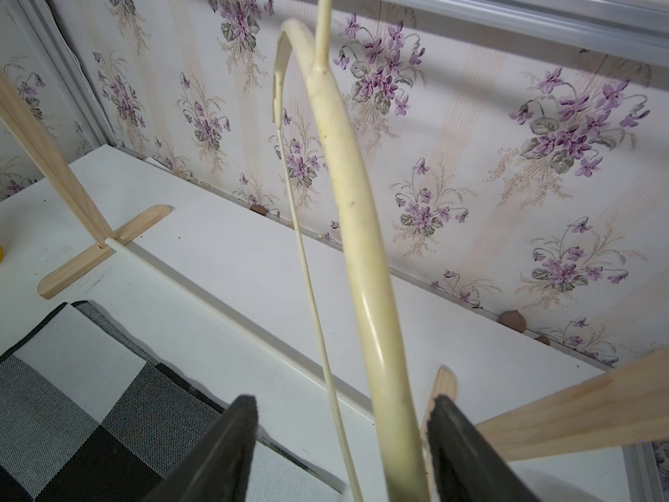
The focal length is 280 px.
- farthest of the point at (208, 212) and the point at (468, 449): point at (208, 212)
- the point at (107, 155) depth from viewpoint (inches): 25.8
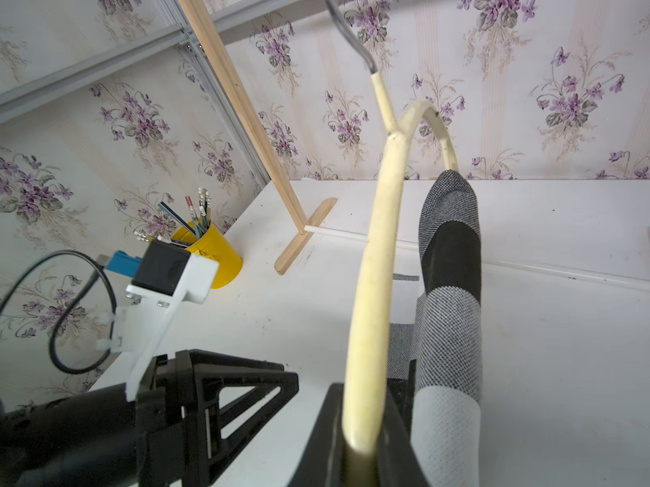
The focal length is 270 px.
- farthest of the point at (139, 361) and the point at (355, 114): point at (355, 114)
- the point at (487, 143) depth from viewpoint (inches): 20.9
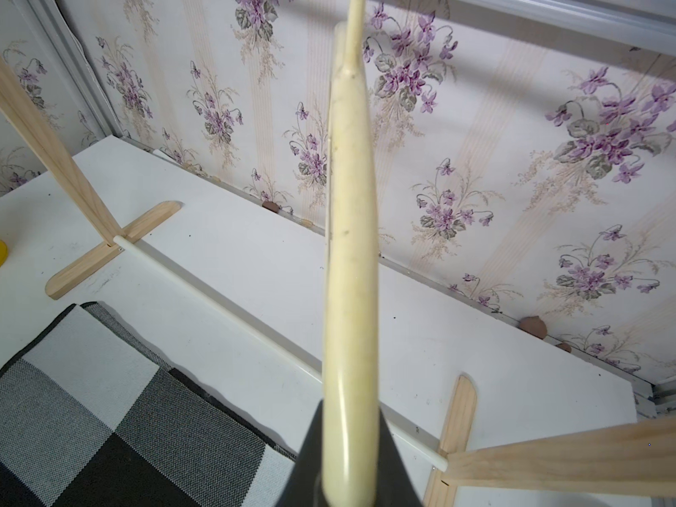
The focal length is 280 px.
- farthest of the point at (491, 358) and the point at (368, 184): point at (491, 358)
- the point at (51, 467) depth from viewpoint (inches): 12.4
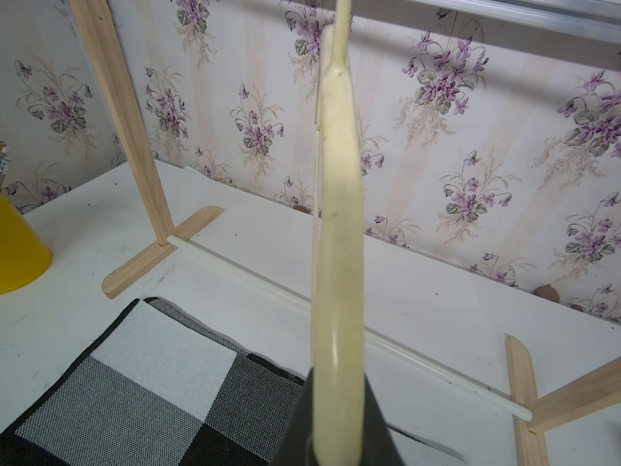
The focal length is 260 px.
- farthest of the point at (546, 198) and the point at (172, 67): point at (172, 67)
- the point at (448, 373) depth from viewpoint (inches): 13.6
